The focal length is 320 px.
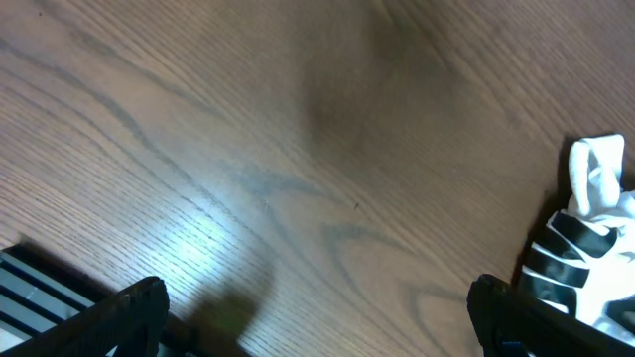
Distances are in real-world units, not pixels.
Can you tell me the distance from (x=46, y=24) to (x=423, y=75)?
0.36m

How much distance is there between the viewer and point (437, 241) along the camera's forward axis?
1.164 feet

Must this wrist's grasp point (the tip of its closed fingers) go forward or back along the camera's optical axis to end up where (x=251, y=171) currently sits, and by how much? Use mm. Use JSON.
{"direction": "forward", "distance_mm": 229}

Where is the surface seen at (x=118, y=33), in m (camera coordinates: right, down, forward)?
(-0.190, -0.138, 0.300)

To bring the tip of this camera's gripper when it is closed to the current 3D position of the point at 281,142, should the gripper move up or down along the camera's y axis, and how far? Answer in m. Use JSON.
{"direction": "up", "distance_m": 0.071}

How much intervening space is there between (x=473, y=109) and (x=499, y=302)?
12.38 inches

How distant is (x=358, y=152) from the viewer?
0.34 m

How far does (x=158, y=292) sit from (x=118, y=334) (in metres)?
0.02

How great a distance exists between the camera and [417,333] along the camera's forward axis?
35.9 centimetres

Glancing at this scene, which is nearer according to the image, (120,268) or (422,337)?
(120,268)

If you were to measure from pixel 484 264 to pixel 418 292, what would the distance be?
0.08m

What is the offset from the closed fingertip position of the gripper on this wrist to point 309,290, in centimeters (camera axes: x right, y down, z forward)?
(-1.0, 8.3, 24.5)

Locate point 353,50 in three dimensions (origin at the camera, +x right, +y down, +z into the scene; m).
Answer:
(0.035, -0.133, 0.329)

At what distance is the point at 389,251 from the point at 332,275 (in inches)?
2.61

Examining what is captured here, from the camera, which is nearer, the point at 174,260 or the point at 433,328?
the point at 174,260

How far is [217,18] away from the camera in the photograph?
12.22 inches

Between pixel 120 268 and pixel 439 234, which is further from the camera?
pixel 439 234

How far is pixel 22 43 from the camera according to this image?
291 millimetres

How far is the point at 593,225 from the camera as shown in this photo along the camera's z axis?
13.21 inches

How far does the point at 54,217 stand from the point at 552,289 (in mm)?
512

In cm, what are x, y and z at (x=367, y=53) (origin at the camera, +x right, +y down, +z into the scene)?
(4.9, -13.0, 33.1)

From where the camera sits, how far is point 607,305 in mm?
351

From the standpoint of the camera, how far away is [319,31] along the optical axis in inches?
12.75

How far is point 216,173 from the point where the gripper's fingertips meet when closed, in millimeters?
250

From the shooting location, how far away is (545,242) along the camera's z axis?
349mm
